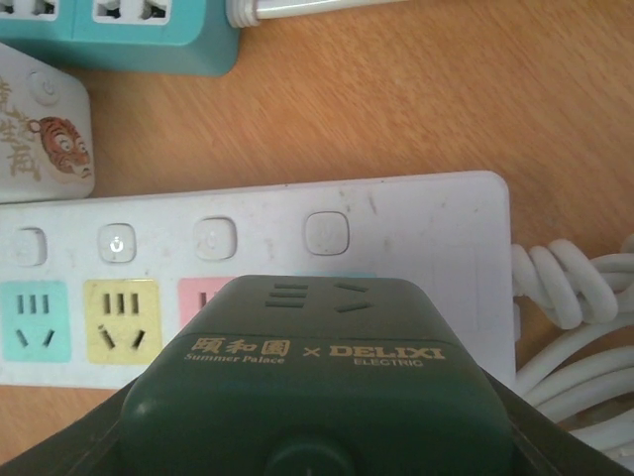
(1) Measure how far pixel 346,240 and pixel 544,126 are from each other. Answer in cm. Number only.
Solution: 9.1
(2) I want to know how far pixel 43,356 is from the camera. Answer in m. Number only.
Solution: 0.160
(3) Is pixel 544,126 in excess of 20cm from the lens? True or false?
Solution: false
